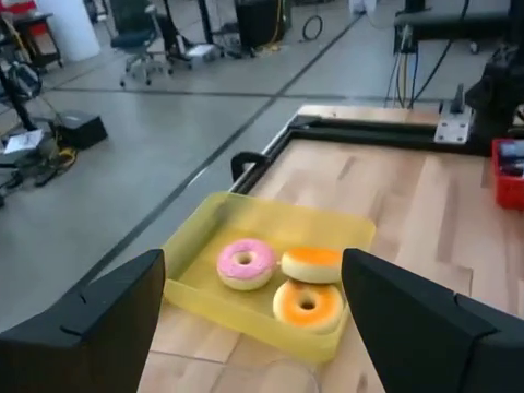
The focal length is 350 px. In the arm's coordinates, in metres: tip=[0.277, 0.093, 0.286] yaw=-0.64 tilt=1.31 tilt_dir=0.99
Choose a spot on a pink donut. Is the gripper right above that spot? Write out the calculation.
Pink donut: pixel (247, 262)
Where the gripper would land: below the picture
Error right in the picture ≈ -0.035 m
Error up in the picture ≈ 0.285 m
Picture right, in the arm's axes = (cos(yaw), sin(yaw)) = (cos(-0.64), sin(-0.64)) = (0.802, -0.597)
Picture up, in the arm's axes = (-sin(yaw), cos(yaw)) = (0.597, 0.802)
Move = error right × picture right + error up × picture up = -0.035 × (0.802, -0.597) + 0.285 × (0.597, 0.802) = (0.142, 0.249) m
New position = tip + move = (0.277, 0.093) + (0.142, 0.249) = (0.419, 0.342) m
Length of the move = √(0.142² + 0.249²) = 0.287 m
Lined up (within 0.02 m)? 0.287 ≥ 0.02, so no
